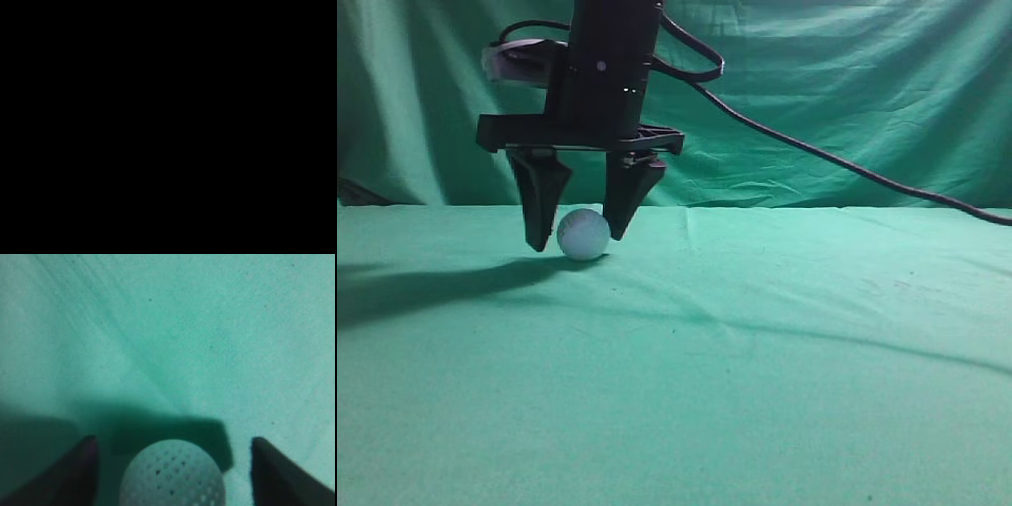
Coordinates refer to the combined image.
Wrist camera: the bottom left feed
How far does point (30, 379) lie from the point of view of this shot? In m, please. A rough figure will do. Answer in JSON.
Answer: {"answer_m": 0.15}
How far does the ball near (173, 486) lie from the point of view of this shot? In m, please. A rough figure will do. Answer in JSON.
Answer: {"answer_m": 0.12}
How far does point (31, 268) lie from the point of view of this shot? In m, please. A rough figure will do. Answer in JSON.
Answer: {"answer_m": 0.15}
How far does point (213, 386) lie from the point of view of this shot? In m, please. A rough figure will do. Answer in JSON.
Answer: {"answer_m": 0.15}
